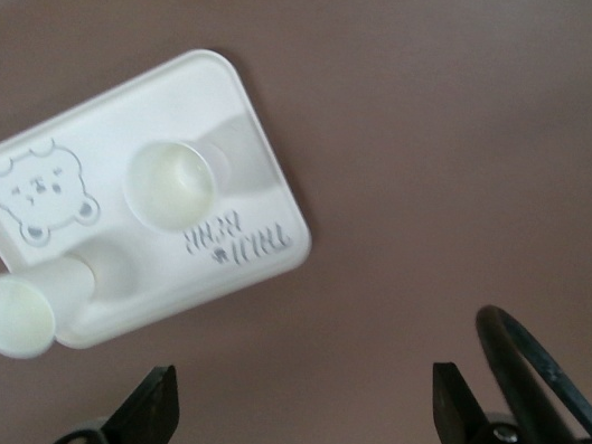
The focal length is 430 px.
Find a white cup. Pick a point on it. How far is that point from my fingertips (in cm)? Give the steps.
Where the fingertips would meet: at (304, 369), depth ≈ 16.4 cm
White cup: at (20, 310), depth ≈ 37.3 cm
Ahead = object depth - fingertip depth = 37.3 - 16.4 = 20.9 cm
Right of the fingertips ≈ -26.1 cm
Down from the fingertips ≈ 2.6 cm
Total distance = sqrt(ahead^2 + right^2 + down^2) = sqrt(20.9^2 + (-26.1)^2 + 2.6^2) = 33.5 cm
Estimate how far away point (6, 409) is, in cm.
51.3
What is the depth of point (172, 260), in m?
0.45
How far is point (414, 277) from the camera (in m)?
0.44
